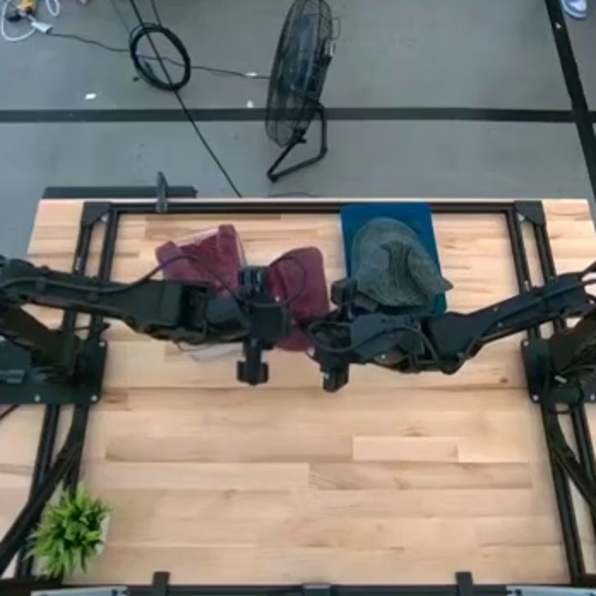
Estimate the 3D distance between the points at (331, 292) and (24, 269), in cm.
41.4
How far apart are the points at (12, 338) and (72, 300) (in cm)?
20.3
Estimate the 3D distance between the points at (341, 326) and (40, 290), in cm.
41.5
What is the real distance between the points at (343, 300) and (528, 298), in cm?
26.0
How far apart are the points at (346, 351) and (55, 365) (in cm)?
47.5
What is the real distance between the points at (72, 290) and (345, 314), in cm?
39.3
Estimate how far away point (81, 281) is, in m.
0.68
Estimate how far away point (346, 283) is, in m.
0.82
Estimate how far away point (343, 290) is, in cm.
81.8
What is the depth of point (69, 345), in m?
0.90
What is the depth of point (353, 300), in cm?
84.5
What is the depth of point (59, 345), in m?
0.89
